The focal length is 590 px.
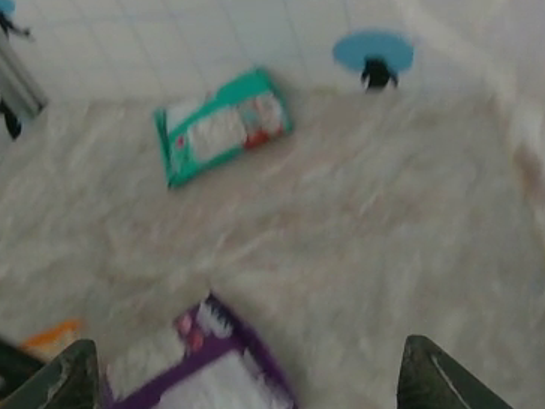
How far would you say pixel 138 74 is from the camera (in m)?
0.785

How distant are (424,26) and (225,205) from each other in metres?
0.263

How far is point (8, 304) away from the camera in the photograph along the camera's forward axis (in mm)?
587

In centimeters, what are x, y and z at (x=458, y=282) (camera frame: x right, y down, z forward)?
(13.3, 5.5, 43.6)

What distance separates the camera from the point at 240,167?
61.1 cm

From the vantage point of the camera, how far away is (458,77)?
23.64 inches

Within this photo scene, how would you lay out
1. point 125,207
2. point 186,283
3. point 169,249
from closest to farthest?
point 186,283 < point 169,249 < point 125,207

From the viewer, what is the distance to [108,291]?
551mm

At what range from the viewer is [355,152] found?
56.5 cm

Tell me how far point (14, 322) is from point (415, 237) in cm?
38.5

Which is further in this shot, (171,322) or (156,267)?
(156,267)

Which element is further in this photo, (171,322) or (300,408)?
(171,322)

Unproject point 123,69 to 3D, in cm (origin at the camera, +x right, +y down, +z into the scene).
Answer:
(-20.7, -18.7, 79.2)

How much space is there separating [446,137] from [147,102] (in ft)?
1.338

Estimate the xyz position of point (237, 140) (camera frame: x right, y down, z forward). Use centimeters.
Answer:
(-3.7, -6.7, 60.5)

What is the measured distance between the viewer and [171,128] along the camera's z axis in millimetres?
652

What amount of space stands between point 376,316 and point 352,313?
18 mm

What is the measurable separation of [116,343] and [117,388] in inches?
2.94

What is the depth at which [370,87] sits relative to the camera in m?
0.656

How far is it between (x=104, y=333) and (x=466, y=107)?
39.1 centimetres

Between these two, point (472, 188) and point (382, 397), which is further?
point (472, 188)

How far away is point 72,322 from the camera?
1.743 feet

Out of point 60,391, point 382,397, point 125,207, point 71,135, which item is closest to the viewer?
point 60,391
